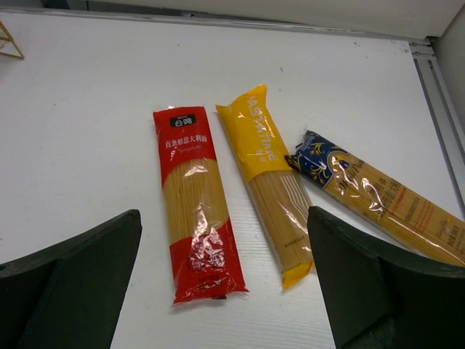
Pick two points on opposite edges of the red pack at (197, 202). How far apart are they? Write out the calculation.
True size ~ 7.8 cm
Endpoints: (166, 206), (224, 200)
Apparent size = sqrt((224 - 166)**2 + (206 - 200)**2) = 58 px
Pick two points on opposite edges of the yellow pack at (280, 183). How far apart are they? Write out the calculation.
True size ~ 7.3 cm
Endpoints: (250, 195), (298, 177)
Apparent size = sqrt((298 - 250)**2 + (195 - 177)**2) = 51 px
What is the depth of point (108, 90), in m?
0.509
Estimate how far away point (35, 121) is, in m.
0.473
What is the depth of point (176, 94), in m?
0.507
